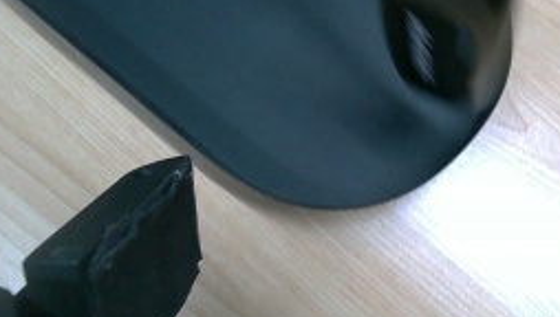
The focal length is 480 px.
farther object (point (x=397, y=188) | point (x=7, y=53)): Point (x=7, y=53)
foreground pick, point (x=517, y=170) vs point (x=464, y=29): Point (x=464, y=29)
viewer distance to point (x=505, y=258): 207 mm
